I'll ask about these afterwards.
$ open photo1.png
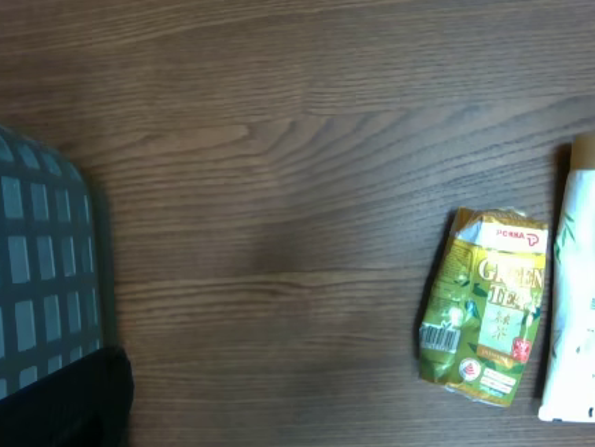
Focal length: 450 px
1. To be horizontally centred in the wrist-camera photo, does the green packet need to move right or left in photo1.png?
left
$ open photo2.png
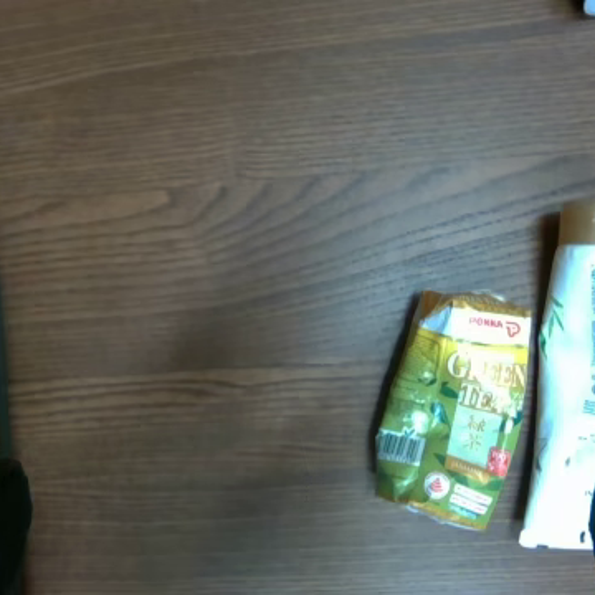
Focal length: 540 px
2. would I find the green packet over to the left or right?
right
